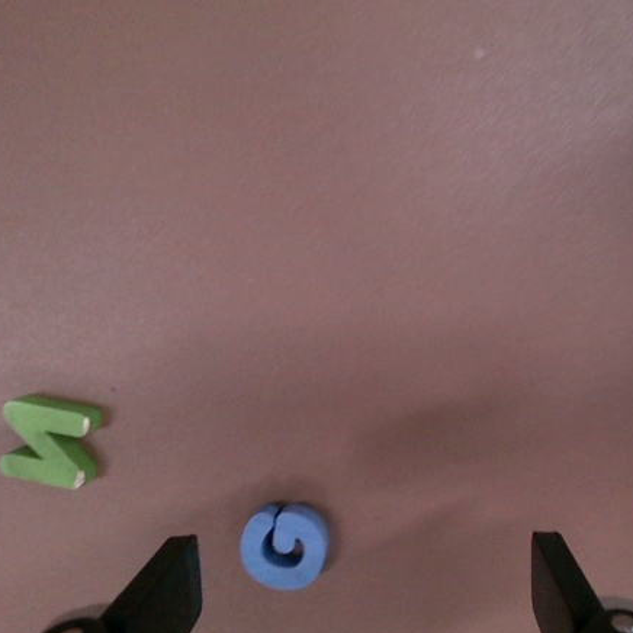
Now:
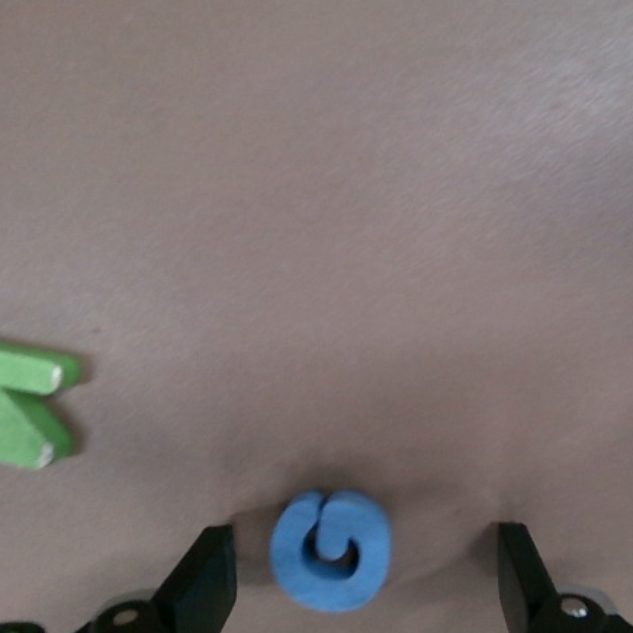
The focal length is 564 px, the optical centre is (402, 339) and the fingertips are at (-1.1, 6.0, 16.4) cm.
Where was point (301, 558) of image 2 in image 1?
[262, 552]
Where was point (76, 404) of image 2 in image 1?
[100, 441]
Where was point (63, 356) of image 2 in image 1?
[90, 408]
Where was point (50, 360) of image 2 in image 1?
[81, 413]
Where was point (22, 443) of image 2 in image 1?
[62, 470]
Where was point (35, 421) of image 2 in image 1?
[71, 455]
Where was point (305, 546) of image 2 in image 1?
[265, 544]
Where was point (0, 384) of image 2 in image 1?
[46, 429]
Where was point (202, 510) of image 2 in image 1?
[192, 517]
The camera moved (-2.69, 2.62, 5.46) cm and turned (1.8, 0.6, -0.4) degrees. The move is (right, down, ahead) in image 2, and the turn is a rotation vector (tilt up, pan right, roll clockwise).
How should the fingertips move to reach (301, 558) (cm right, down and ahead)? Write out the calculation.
In image 1: (262, 552)
Lens distortion: small
Without the rotation = (262, 552) rotated by (-1.8, -0.6, 0.4) degrees = (252, 572)
Parallax in x = 252 - 301 = -49 px
Pixels from centre = 252 - 402 = -150 px
Depth = (focal length * move right - pixels from centre * move ahead) / parallax = (564 * (-2.69) - (-150) * 5.46) / (-49) = (-1517.16 - (-819)) / (-49) = -698.16 / (-49) = 14.2 cm
Right of the camera = (x - centre x) * depth / focal length = (301 - 402) * 14.2 / 564 = -2.5 cm
Down from the camera = (y - centre y) * depth / focal length = (558 - 339) * 14.2 / 564 = 5.5 cm
Offset = (right, down, depth) - fingertips = (-2.5, 5.5, 14.2) - (-1.1, 6.0, 16.4) = (-1.4, -0.5, -2.2) cm
Would closing now pinch that exact spot? yes
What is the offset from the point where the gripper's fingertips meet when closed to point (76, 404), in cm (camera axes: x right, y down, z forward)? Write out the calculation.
In image 1: (100, 441)
Lens distortion: small
Without the rotation = (100, 441) rotated by (-1.8, -0.6, 0.4) degrees = (90, 458)
Parallax in y = 458 - 404 = 54 px
Pixels from centre = 458 - 339 = 119 px
Depth = (focal length * move down - pixels from centre * move ahead) / parallax = (564 * 2.62 - 119 * 5.46) / 54 = (1477.68 - 649.74) / 54 = 827.94 / 54 = 15.3 cm
Right of the camera = (x - centre x) * depth / focal length = (76 - 402) * 15.3 / 564 = -8.8 cm
Down from the camera = (y - centre y) * depth / focal length = (404 - 339) * 15.3 / 564 = 1.8 cm
Offset = (right, down, depth) - fingertips = (-8.8, 1.8, 15.3) - (-1.1, 6.0, 16.4) = (-7.7, -4.2, -1.1) cm
Would closing now pinch that exact spot? no
